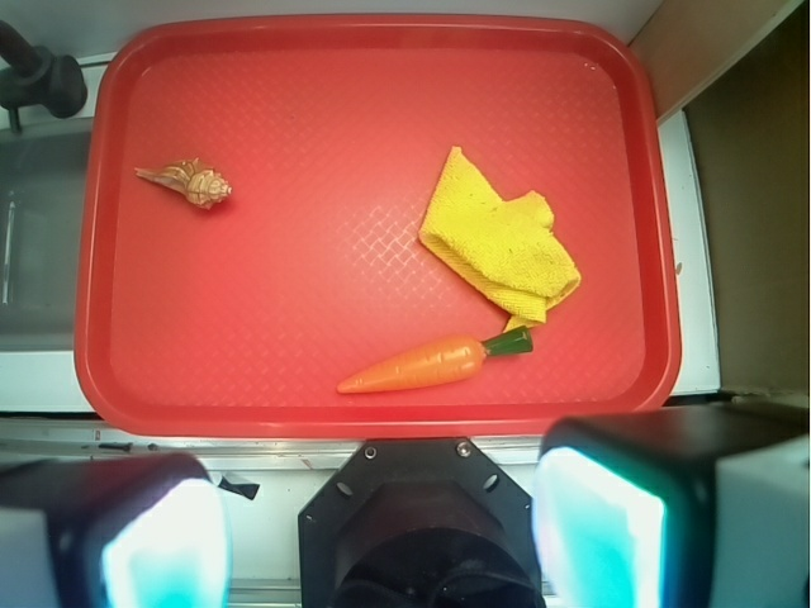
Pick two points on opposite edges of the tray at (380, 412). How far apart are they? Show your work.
True size ≈ 41.2 cm
Opposite edges: (84, 228), (669, 228)
Size in pixels = 669 − 84 = 585 px
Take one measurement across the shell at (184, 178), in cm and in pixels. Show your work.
True size ≈ 2.4 cm
Opposite edges: (178, 191), (194, 159)
Size in pixels = √((194 − 178)² + (191 − 159)²) = 36 px
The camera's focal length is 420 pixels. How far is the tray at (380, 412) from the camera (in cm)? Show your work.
Depth = focal length × true size ÷ size in pixels = 420 × 41.2 ÷ 585 = 29.6 cm
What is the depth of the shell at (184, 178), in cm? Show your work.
Depth = focal length × true size ÷ size in pixels = 420 × 2.4 ÷ 36 = 28.0 cm
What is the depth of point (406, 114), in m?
0.30
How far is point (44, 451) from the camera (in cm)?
28.2
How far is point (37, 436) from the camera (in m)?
0.28
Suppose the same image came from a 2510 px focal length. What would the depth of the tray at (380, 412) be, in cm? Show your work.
Depth = focal length × true size ÷ size in pixels = 2510 × 41.2 ÷ 585 = 176.8 cm
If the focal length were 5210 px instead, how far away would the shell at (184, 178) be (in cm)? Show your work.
Depth = focal length × true size ÷ size in pixels = 5210 × 2.4 ÷ 36 = 347.3 cm
